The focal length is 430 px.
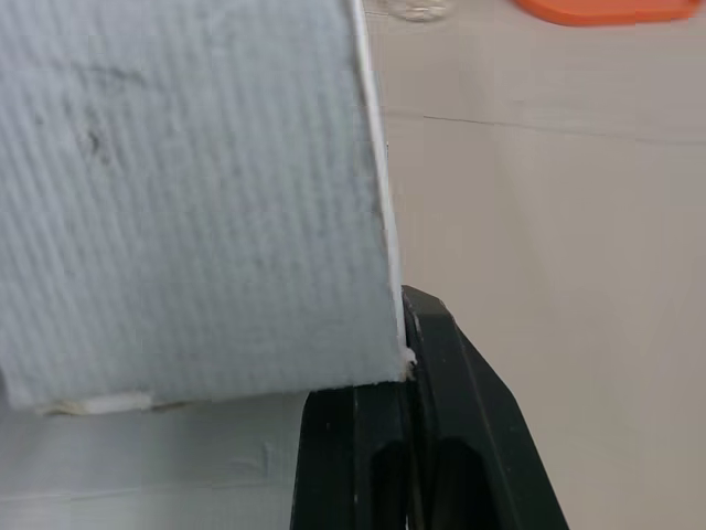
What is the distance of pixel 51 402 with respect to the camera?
0.061 meters

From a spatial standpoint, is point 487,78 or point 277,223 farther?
point 487,78

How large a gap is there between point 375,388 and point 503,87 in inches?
10.90

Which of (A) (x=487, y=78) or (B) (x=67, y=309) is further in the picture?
(A) (x=487, y=78)

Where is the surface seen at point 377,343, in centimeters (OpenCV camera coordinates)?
(0.3, 1.0, 5.9)

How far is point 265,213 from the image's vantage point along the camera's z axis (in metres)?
0.055

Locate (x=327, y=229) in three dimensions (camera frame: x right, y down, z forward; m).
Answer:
(-0.003, -0.005, 0.055)

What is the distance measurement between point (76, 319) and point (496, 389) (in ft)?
0.192

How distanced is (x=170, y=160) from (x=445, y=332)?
0.155ft

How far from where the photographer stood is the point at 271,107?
5.3cm

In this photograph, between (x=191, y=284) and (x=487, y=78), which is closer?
(x=191, y=284)

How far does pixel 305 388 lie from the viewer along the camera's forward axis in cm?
6.0

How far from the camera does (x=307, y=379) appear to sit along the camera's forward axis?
0.060 meters

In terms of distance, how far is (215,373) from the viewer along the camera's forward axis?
5.9 cm

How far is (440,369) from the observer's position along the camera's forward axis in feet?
0.209

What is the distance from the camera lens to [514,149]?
0.257 m

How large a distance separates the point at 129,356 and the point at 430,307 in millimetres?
47

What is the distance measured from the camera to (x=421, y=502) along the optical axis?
0.063 meters

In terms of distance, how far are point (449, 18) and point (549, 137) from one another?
0.423ft

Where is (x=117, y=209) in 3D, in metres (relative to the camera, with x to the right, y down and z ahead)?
(-0.030, -0.008, 0.055)
